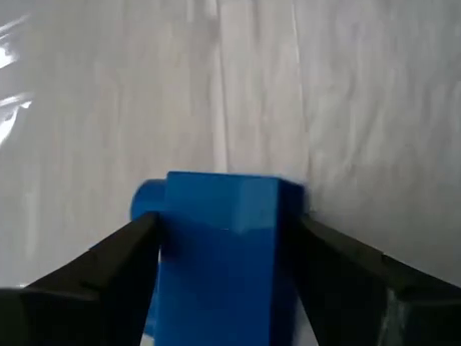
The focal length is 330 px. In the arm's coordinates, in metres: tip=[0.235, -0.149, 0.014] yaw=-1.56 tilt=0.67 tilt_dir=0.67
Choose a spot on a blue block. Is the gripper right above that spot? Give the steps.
Blue block: at (225, 249)
Spot straight below the gripper: (213, 228)
Offset right in the image ~ 0.006 m
Offset up in the image ~ -0.006 m
Image right, in the arm's axes = (cos(yaw), sin(yaw)) = (cos(-1.56), sin(-1.56)) = (0.011, -1.000)
Image up, in the arm's axes = (-sin(yaw), cos(yaw)) = (1.000, 0.011)
Move = offset right * image right + offset up * image up = 0.006 * (0.011, -1.000) + (-0.006) * (1.000, 0.011) = (-0.006, -0.006) m
Goal = tip + move = (0.235, -0.149) + (-0.006, -0.006) = (0.229, -0.155) m
Length of the move = sqrt((-0.006)**2 + (-0.006)**2) = 0.008 m
Lined up (within 0.02 m)? 0.008 < 0.02, so yes
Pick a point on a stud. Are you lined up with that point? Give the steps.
Stud: at (149, 199)
Spot straight below the gripper: (213, 228)
Offset right in the image ~ -0.024 m
Offset up in the image ~ 0.011 m
Image right, in the arm's axes = (cos(yaw), sin(yaw)) = (cos(-1.56), sin(-1.56)) = (0.011, -1.000)
Image up, in the arm's axes = (-sin(yaw), cos(yaw)) = (1.000, 0.011)
Move = offset right * image right + offset up * image up = -0.024 * (0.011, -1.000) + 0.011 * (1.000, 0.011) = (0.011, 0.024) m
Goal = tip + move = (0.235, -0.149) + (0.011, 0.024) = (0.246, -0.125) m
Length of the move = sqrt(0.011**2 + 0.024**2) = 0.026 m
Lined up (within 0.02 m)? 0.026 >= 0.02, so no
